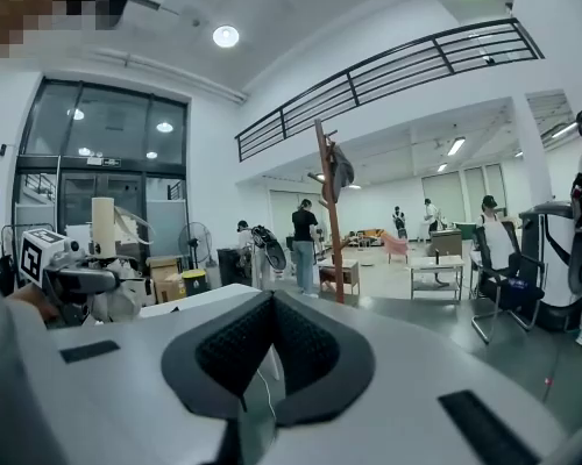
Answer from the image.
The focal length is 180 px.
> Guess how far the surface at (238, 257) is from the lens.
350.8 cm
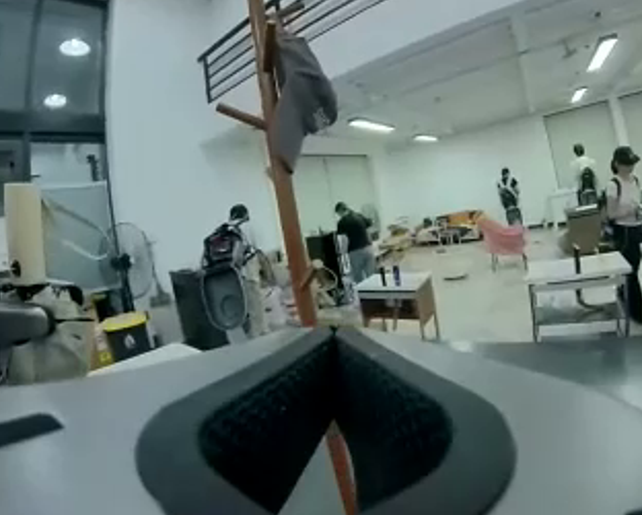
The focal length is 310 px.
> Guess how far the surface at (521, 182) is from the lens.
564.9 cm
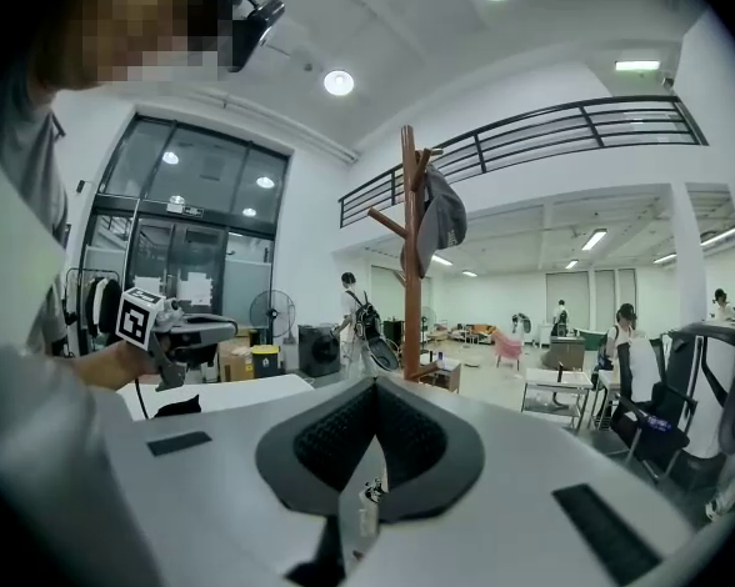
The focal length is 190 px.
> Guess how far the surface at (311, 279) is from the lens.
372.3 cm
